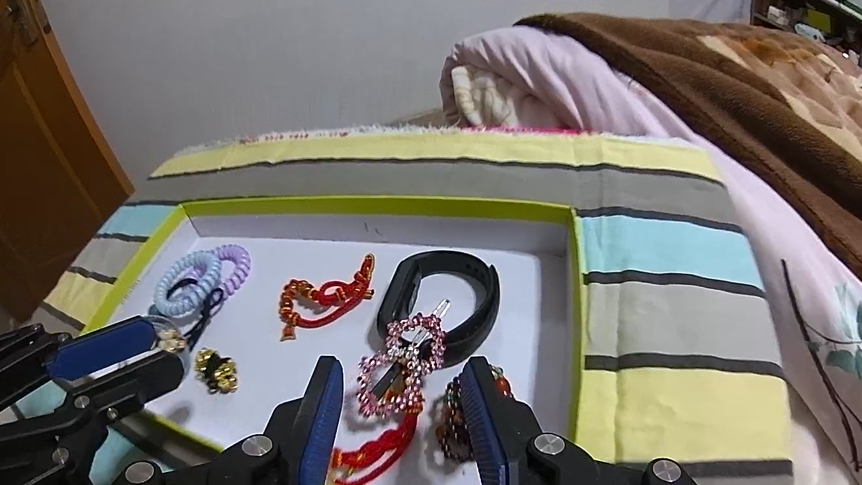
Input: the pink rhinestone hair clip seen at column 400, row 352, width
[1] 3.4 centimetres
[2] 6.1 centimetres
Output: [1] 3.4 centimetres
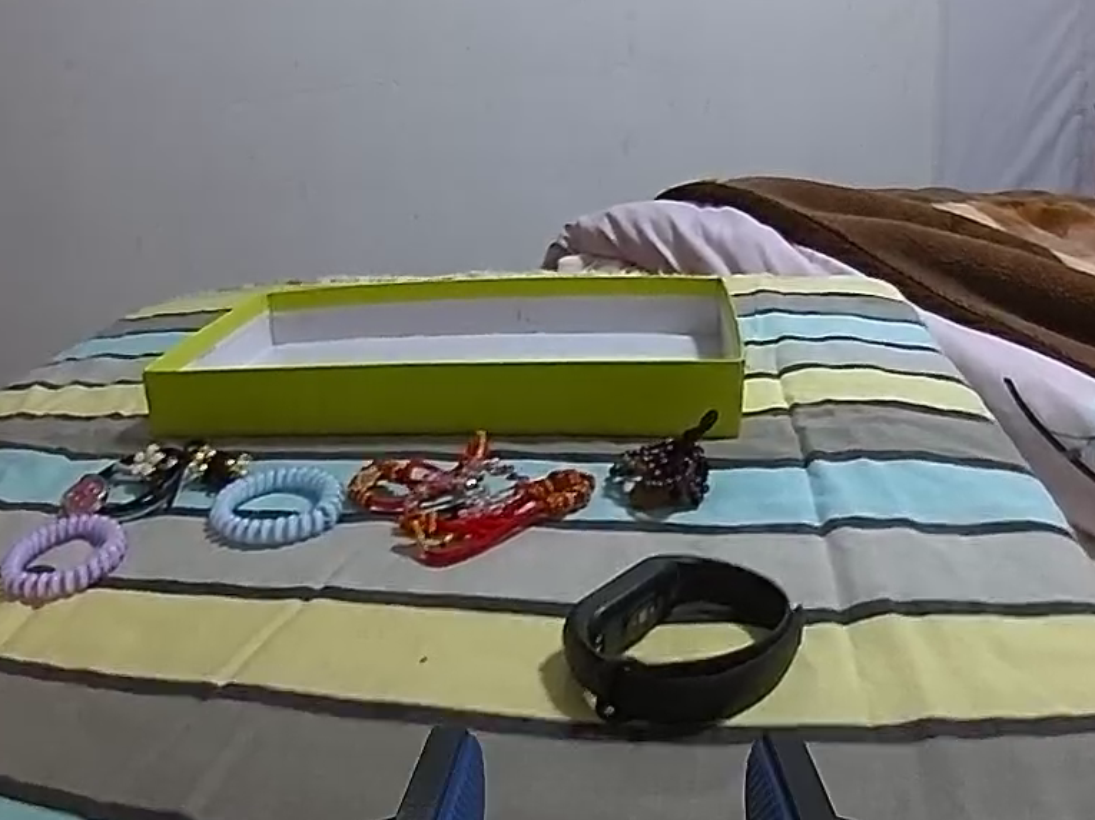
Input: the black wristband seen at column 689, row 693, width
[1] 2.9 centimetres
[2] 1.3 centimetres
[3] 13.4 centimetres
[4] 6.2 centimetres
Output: [4] 6.2 centimetres
